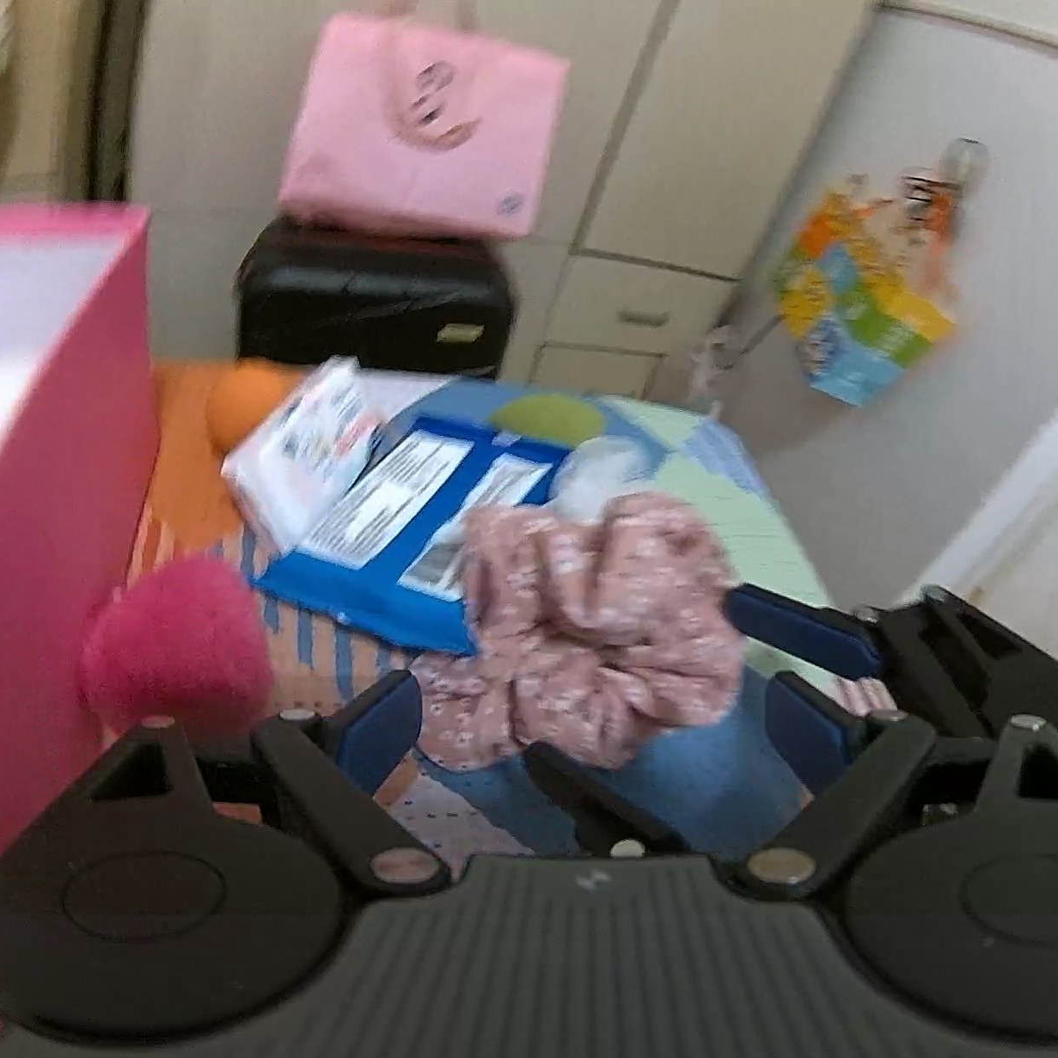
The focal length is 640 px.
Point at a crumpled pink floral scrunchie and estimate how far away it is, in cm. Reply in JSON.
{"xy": [599, 628], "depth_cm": 18.5}
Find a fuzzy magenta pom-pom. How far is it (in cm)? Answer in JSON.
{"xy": [178, 650], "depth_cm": 15.2}
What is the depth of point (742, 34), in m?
0.761
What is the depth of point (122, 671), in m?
0.141
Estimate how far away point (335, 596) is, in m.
0.208
